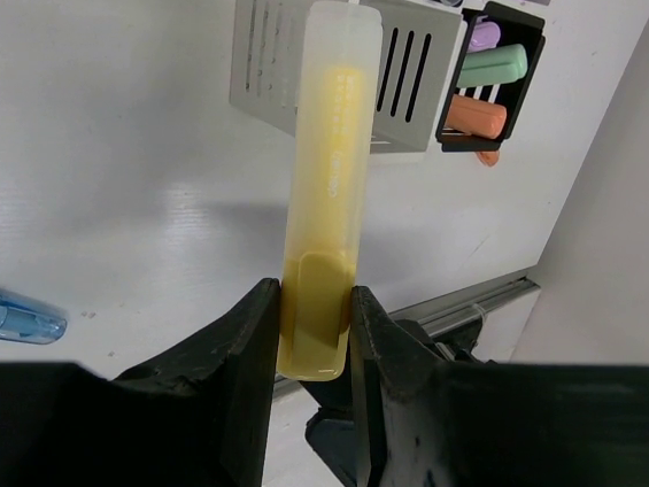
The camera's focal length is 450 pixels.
Query: I wonder if the stubby translucent yellow marker at (330,177) is further away from the camera than the silver slotted cup at (265,70).
Result: Nope
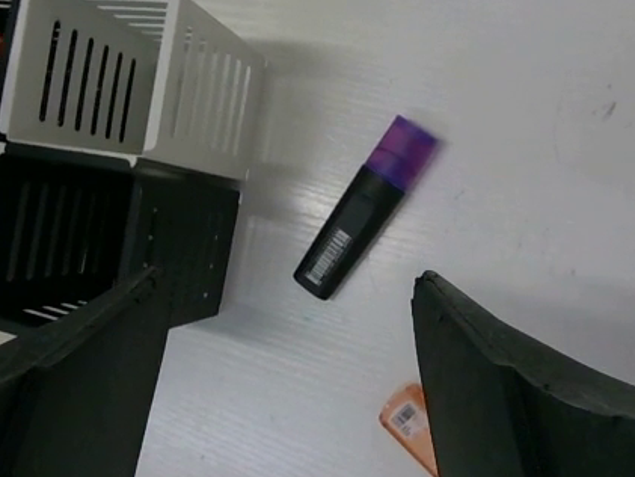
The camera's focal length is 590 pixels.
Query: I wonder if the purple highlighter at (362,209) is further away from the camera than point (187,80).
Result: Yep
